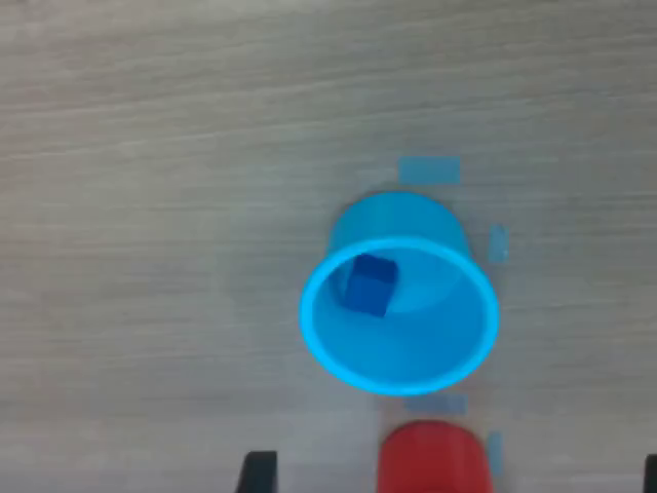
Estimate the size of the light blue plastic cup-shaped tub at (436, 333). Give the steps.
Actual size ≈ 11.1 cm
Edge pixels: (346, 209), (436, 389)
Size in the image = √((436 - 346)² + (389 - 209)²) = 201 px
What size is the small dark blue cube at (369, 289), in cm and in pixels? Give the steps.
Actual size ≈ 3.3 cm
Edge pixels: (363, 313), (378, 258)
Size in the image = √((378 - 363)² + (313 - 258)²) = 57 px
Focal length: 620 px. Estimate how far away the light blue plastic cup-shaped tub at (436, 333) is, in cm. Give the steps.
Distance = focal length · actual size / size in the image = 620 · 11.1 / 201 = 34.2 cm
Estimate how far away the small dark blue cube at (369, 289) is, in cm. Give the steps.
Distance = focal length · actual size / size in the image = 620 · 3.3 / 57 = 35.9 cm
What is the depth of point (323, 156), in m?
0.351
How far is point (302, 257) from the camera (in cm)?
38.7
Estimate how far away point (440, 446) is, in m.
0.424
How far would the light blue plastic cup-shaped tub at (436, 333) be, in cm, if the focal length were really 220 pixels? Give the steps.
Distance = focal length · actual size / size in the image = 220 · 11.1 / 201 = 12.1 cm
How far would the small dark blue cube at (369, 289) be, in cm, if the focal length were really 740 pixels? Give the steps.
Distance = focal length · actual size / size in the image = 740 · 3.3 / 57 = 42.8 cm
